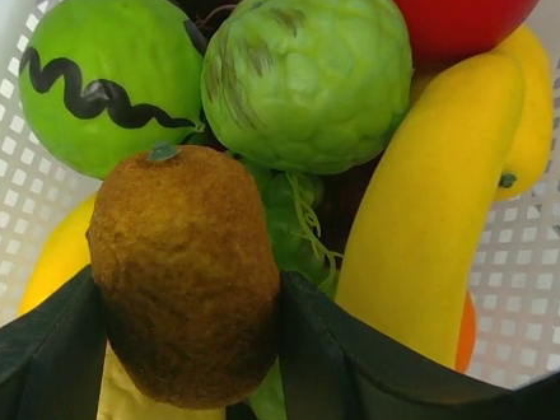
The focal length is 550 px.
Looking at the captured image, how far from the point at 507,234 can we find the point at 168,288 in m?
0.198

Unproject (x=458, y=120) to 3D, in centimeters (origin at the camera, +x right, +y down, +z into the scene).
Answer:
(5.6, -2.8, 18.4)

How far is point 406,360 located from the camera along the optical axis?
0.087m

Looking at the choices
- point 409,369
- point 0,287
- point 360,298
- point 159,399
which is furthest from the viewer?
point 0,287

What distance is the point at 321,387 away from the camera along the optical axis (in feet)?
0.303

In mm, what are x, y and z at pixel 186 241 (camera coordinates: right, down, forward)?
(-20, 6, 113)

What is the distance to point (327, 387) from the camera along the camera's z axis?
8.7 cm

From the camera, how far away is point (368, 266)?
16.6 cm

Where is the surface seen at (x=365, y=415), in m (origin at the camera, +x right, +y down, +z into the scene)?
(0.010, 0.025, 0.070)

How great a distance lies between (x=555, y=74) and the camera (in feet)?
0.891

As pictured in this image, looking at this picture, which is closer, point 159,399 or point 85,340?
point 85,340

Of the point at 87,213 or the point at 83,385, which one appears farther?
the point at 87,213

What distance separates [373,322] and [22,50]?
174 millimetres

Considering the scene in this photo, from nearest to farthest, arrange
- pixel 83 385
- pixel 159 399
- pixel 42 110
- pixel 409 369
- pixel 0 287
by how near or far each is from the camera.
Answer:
pixel 409 369
pixel 83 385
pixel 159 399
pixel 42 110
pixel 0 287

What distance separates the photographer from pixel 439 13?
0.660ft

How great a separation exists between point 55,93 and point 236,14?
71 millimetres

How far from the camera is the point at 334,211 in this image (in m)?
0.236

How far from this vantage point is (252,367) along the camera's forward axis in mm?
129

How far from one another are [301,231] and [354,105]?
48 millimetres

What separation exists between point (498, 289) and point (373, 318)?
121 millimetres

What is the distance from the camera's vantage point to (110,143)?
0.198m

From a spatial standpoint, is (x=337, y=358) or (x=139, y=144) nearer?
(x=337, y=358)
